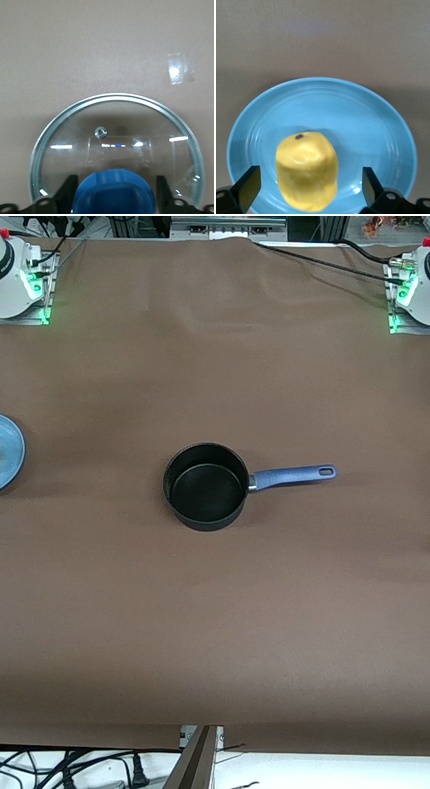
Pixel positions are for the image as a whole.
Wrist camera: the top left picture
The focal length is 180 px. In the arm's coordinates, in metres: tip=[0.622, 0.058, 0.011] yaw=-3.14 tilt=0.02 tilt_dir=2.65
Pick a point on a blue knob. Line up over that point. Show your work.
Blue knob: pixel (114, 197)
Where the gripper would land: (117, 182)
Offset right in the picture: about -0.001 m
Offset up in the picture: about 0.005 m, after correcting for the viewing angle (in raw pixels, the point is below the landing spot)
Picture right, in the arm's axes = (cos(yaw), sin(yaw)) = (cos(-3.14), sin(-3.14)) = (-1.000, -0.002)
Picture up, in the arm's axes = (-sin(yaw), cos(yaw)) = (0.002, -1.000)
Move = offset right * picture right + offset up * picture up = -0.001 * (-1.000, -0.002) + 0.005 * (0.002, -1.000) = (0.001, -0.005) m
Goal = tip + move = (0.622, 0.058) + (0.001, -0.005) = (0.623, 0.053) m
Distance to move = sqrt(0.001^2 + (-0.005)^2) = 0.005 m
Lined up to begin with (within 0.02 m)? 0.005 < 0.02, so yes
